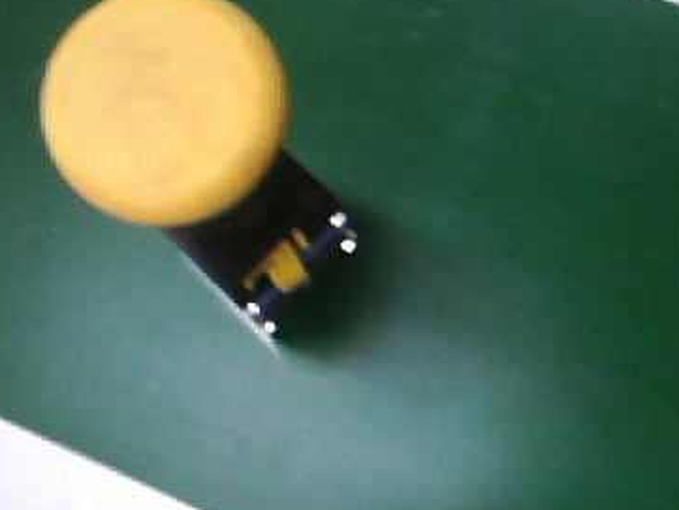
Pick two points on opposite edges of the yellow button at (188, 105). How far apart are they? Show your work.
Physical size ≈ 3.8 cm
Edges: (42, 105), (286, 105)
Apparent size = 286 − 42 = 244 px
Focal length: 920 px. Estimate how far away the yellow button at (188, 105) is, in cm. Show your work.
Depth = focal length × physical size / apparent size = 920 × 3.8 / 244 = 14.3 cm
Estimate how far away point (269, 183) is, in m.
0.180
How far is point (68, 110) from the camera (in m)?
0.140
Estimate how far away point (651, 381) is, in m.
0.202
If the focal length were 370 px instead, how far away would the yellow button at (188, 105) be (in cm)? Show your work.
Depth = focal length × physical size / apparent size = 370 × 3.8 / 244 = 5.8 cm
